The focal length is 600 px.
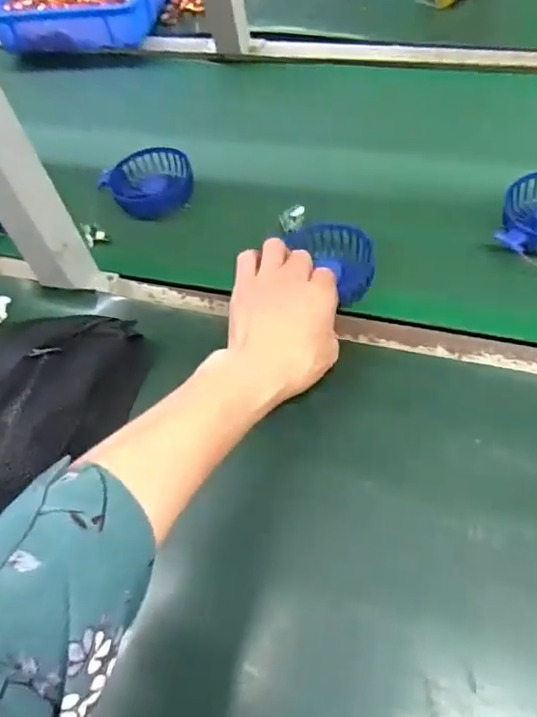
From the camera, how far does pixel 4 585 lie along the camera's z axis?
0.248 m

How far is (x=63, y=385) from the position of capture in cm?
46.1

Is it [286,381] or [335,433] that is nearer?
[286,381]

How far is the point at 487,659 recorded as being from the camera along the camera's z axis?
366mm

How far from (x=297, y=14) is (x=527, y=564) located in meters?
0.841

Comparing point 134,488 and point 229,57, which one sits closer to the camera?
point 134,488

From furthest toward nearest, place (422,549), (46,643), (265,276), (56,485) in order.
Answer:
(265,276) → (422,549) → (56,485) → (46,643)

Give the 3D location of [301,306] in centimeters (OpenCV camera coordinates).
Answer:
(2.5, -3.8, 43.5)

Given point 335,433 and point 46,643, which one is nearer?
point 46,643

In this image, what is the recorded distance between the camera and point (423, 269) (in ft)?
2.696

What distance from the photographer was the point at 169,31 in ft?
2.824

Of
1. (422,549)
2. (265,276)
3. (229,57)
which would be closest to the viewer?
(422,549)

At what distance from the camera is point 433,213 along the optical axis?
0.816 metres

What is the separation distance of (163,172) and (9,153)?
0.665 ft

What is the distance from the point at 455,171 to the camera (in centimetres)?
80.7

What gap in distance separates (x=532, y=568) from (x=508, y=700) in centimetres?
7.6

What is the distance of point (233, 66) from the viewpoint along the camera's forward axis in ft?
2.538

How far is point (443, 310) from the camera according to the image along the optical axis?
81.5 centimetres

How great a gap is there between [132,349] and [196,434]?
177mm

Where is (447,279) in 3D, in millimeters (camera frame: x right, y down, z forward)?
(249, -110, 818)

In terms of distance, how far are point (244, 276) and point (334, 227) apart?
0.452 ft

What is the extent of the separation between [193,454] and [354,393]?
0.571ft

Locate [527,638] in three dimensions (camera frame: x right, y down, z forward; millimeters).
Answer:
(157, 168, 364)
